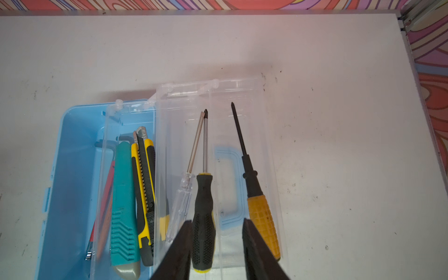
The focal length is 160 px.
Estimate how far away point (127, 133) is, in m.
0.315
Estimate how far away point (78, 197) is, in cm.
26.6
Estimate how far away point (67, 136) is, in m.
0.252
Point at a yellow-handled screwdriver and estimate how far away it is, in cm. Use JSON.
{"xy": [260, 215], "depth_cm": 15.4}
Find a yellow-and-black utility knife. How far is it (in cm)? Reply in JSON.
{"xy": [142, 149], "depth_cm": 22.2}
